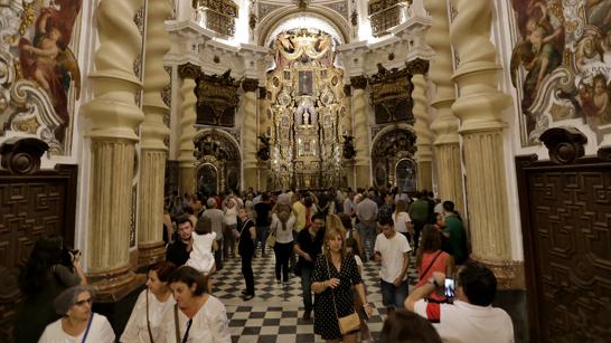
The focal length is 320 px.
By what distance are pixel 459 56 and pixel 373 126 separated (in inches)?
444

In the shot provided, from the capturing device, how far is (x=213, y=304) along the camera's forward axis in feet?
6.48

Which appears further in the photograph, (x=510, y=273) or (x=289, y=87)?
(x=289, y=87)

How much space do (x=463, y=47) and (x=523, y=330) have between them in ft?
10.1

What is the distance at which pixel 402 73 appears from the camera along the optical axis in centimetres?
1334

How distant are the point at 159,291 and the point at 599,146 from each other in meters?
3.43

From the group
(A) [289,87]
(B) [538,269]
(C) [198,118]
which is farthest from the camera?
(A) [289,87]

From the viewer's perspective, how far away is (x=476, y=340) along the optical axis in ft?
4.95

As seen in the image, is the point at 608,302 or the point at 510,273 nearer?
the point at 608,302

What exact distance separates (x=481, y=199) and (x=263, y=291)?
149 inches

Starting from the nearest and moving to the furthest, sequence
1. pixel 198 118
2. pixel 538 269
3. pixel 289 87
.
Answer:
1. pixel 538 269
2. pixel 198 118
3. pixel 289 87

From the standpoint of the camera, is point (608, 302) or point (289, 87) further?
point (289, 87)

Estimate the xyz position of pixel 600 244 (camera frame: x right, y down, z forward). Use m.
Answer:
(2.28, 0.56, 2.39)

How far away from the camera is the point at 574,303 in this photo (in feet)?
8.69

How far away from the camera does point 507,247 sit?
3.22 metres

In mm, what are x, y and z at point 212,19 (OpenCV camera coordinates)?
(-4096, -6684, 14113)

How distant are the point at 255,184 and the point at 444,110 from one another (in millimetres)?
10863

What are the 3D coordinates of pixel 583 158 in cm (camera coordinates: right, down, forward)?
(219, -11, 245)

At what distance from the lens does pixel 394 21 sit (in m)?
14.1

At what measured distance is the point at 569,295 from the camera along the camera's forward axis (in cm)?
270

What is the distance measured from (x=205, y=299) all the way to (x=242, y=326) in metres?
2.48

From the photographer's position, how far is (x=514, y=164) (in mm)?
3250

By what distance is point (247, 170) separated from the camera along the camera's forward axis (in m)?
15.0
